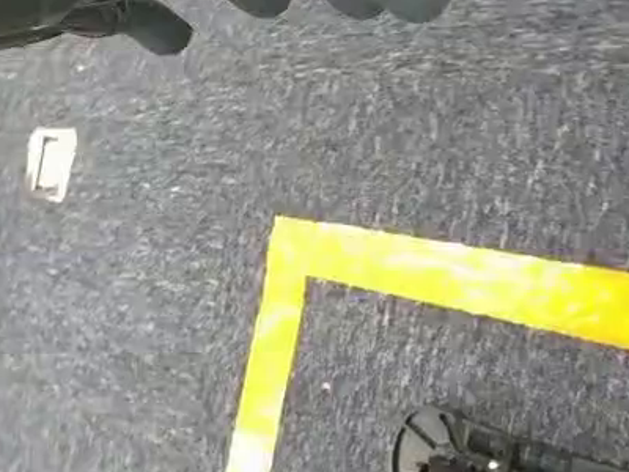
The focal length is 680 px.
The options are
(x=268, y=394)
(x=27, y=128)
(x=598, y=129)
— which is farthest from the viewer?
(x=27, y=128)

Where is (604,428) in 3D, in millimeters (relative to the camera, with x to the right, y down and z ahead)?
(207, 138, 502)

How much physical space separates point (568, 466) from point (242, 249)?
370 mm

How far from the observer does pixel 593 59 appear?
1.693ft

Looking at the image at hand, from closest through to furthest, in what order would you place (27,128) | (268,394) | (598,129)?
(598,129)
(268,394)
(27,128)

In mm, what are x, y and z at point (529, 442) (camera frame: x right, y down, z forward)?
(160, 154, 522)

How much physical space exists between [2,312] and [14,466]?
0.221 m

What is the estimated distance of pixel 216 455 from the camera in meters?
0.727

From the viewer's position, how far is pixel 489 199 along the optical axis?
22.03 inches

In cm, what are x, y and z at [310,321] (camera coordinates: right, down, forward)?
(-0.5, 8.3, 66.2)

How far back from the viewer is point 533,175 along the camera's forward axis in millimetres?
539

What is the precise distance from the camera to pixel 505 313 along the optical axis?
54.9 centimetres

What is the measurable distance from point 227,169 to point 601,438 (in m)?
0.441

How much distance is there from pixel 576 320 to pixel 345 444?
0.241 meters

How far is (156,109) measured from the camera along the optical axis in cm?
81.4

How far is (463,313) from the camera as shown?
22.42 inches

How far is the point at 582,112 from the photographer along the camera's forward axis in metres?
0.520

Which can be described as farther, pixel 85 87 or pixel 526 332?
pixel 85 87

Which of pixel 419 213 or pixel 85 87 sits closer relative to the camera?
pixel 419 213

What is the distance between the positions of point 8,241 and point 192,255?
393 mm

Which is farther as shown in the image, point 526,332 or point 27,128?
point 27,128

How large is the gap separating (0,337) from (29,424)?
144 millimetres

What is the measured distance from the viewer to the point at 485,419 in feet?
1.820
